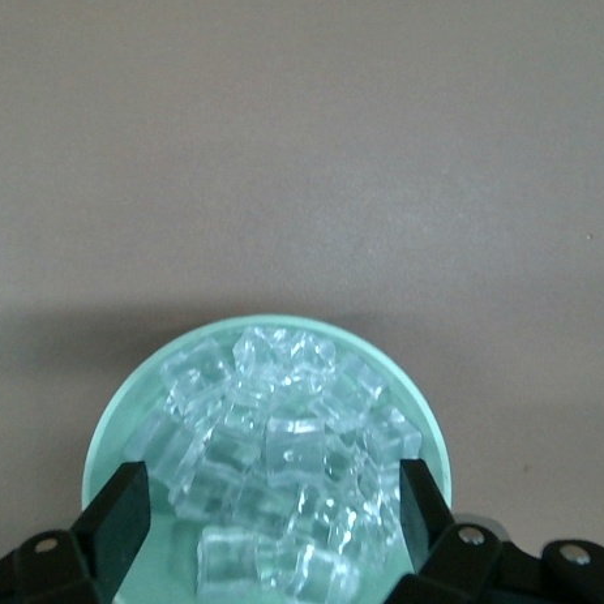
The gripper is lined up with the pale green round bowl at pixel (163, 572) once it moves 0.05 metres to the left and 0.05 metres down.
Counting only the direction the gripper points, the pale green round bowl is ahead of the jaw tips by 0.03 metres.
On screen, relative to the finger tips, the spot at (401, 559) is lower.
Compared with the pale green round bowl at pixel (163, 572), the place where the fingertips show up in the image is higher.
